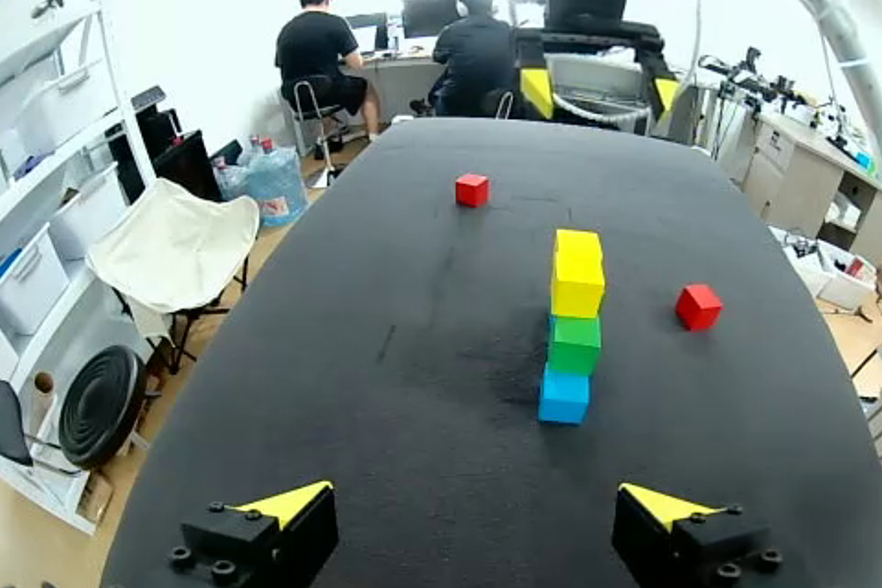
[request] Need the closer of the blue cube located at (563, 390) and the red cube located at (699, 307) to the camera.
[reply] It's the blue cube.
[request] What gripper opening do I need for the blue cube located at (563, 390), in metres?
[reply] 0.032 metres or so.
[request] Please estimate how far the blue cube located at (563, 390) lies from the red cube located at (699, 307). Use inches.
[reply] Estimated: 6.4 inches.
